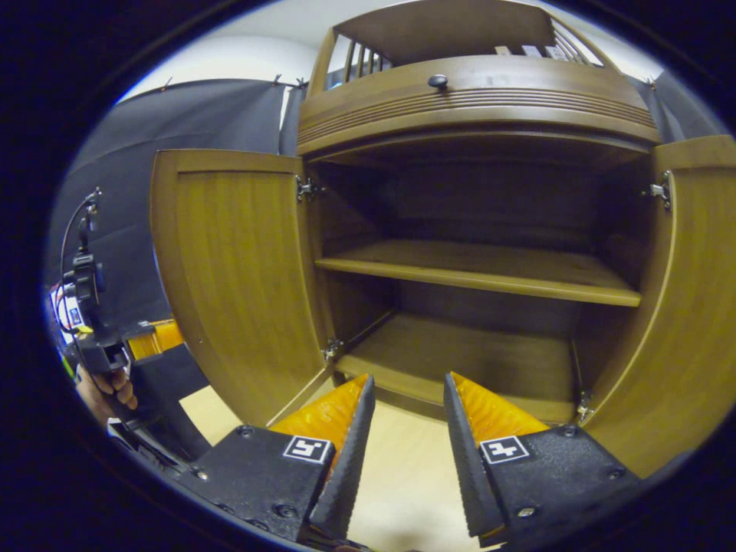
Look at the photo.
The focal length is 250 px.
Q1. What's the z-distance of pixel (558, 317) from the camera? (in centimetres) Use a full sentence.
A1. The camera is separated from pixel (558, 317) by 49.6 cm.

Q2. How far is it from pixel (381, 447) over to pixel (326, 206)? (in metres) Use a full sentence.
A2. Between pixel (381, 447) and pixel (326, 206), the distance is 0.574 m.

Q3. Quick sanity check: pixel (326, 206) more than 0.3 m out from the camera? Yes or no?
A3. yes

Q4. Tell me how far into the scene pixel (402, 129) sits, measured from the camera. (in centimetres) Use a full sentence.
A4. Pixel (402, 129) is at a depth of 26.9 cm.

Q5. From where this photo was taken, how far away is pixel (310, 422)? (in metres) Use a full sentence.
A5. In camera coordinates, pixel (310, 422) has a depth of 0.092 m.

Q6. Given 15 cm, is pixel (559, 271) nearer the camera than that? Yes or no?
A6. no

